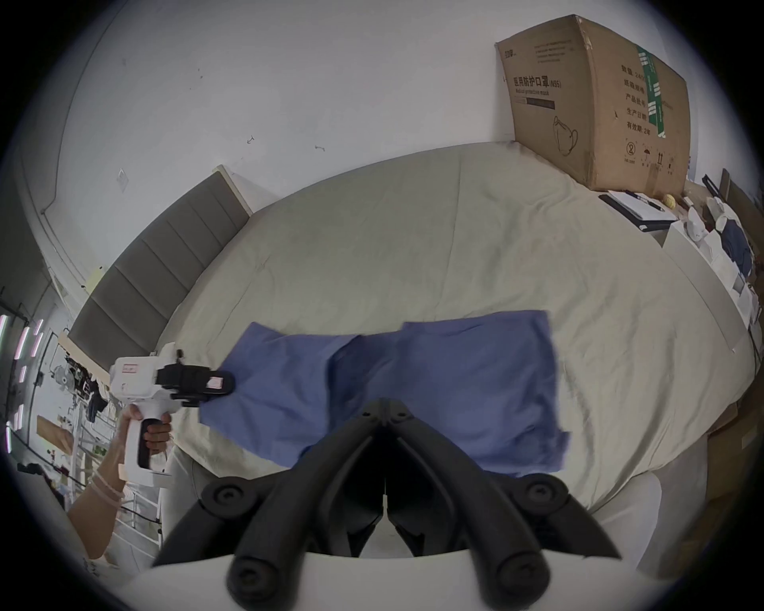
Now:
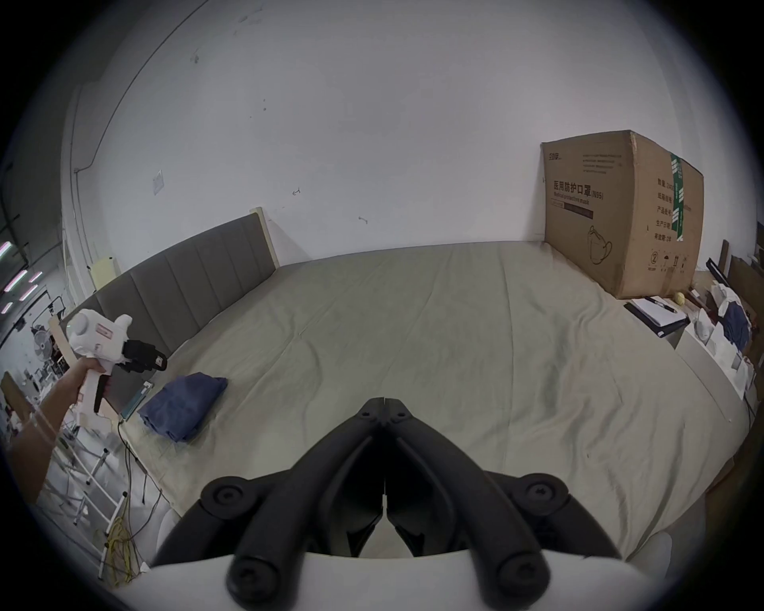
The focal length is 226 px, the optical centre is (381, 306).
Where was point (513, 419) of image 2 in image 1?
[442, 302]
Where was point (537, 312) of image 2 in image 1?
[488, 201]
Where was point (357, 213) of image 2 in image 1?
[312, 143]
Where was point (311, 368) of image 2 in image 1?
[270, 289]
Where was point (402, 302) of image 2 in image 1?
[353, 213]
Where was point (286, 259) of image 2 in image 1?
[257, 204]
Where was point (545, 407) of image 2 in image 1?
[483, 290]
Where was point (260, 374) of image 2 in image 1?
[232, 308]
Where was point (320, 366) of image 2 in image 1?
[276, 286]
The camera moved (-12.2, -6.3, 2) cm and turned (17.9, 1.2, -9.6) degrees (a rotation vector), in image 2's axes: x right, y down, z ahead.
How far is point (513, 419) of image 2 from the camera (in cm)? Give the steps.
In image 1: (442, 302)
Lens distortion: too large to triangulate
Estimated depth ≈ 26.7 cm
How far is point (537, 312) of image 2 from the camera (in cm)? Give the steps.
In image 1: (488, 201)
Lens distortion: too large to triangulate
Estimated depth ≈ 46.2 cm
